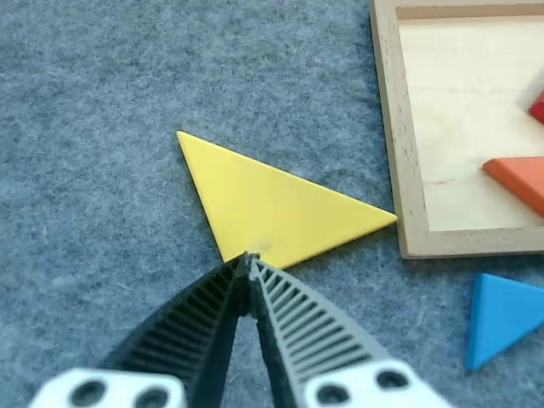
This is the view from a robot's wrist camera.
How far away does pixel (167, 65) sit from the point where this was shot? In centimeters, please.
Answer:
17.4
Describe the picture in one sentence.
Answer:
A gripper reaches toward a yellow triangle on a gray-blue fabric surface, beside a blue piece and a shallow wooden tray holding orange and red pieces.
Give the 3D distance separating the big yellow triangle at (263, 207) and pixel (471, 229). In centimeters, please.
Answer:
8.1
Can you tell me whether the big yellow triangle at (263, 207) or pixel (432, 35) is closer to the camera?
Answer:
big yellow triangle at (263, 207)
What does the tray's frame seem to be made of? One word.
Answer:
Wood
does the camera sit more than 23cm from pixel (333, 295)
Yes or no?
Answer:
No.
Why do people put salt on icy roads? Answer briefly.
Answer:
To melt the ice
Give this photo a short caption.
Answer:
Gripper among colorful puzzle shapes
